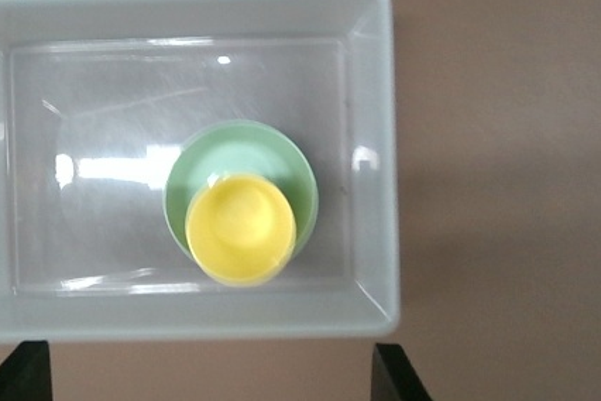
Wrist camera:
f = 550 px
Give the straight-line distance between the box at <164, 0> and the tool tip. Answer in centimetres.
The box at <164, 0> is 29.2 cm away.

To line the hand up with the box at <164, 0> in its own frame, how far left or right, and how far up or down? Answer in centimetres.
It's 4.8 cm to the left and 16.2 cm up in the gripper's frame.

